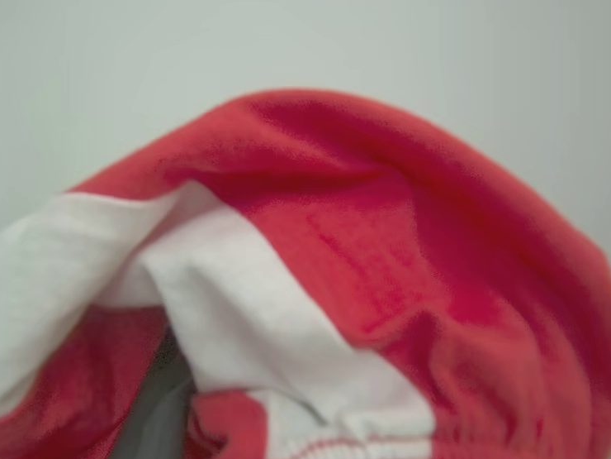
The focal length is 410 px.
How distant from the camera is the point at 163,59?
60.7cm

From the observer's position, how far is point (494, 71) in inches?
25.35

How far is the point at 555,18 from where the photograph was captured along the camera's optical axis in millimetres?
631

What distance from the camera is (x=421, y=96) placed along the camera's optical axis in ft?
2.12

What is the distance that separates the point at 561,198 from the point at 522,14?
265 mm

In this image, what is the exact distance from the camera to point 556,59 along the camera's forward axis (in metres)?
0.65

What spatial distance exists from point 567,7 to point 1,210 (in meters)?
0.91

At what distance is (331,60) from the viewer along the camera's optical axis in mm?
626

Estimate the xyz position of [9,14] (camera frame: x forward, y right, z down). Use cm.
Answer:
(57.0, -44.2, -33.1)

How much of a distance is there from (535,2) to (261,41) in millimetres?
361

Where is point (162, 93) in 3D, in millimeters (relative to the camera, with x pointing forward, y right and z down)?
(618, -218, -209)

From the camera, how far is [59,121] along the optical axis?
61.3 centimetres

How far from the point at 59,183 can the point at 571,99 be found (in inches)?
30.79

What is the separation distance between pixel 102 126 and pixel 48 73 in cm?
11.3

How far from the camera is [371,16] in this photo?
24.23 inches

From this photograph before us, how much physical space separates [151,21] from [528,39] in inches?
20.38

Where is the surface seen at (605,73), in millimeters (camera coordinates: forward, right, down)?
(653, 400, -208)

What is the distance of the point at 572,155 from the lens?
2.229ft
